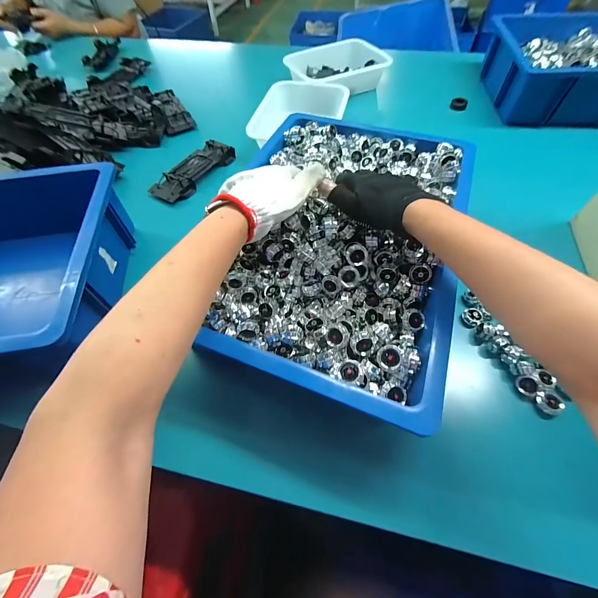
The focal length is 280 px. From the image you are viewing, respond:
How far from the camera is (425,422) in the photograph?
22.5 centimetres

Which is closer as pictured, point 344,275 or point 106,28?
point 344,275

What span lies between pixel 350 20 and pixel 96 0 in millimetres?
1285

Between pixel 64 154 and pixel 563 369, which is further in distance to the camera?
pixel 64 154

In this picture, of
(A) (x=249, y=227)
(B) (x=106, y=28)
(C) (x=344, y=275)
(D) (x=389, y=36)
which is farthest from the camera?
(D) (x=389, y=36)

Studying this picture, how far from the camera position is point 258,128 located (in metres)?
0.605

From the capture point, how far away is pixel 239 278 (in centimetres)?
34.1

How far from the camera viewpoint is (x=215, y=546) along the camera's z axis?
1.873 ft

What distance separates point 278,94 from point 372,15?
1.568 m

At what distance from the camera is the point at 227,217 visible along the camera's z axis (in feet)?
0.797

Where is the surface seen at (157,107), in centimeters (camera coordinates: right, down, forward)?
(-37.7, -50.9, 74.1)

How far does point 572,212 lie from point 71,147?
0.977m

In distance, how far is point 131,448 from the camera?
0.523 feet

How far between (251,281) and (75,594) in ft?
0.925

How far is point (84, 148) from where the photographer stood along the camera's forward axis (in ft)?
1.945

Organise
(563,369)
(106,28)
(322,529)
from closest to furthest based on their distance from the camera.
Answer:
(563,369), (322,529), (106,28)

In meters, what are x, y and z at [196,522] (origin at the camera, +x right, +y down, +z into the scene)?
(-0.187, 0.407, 0.508)

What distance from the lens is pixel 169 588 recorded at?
44.8cm

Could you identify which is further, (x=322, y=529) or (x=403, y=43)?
(x=403, y=43)

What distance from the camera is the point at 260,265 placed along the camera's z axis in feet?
1.191

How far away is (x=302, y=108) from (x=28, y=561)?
82.6 centimetres

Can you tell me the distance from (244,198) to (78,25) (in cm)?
169.5

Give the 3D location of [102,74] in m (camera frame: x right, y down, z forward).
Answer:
(-0.659, -0.752, 0.934)
